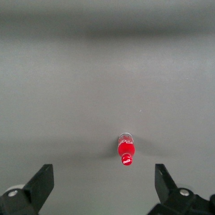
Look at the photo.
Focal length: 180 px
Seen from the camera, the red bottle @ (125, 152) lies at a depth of 533 millimetres.
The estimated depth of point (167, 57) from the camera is 584 millimetres.
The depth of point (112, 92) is 613 millimetres.
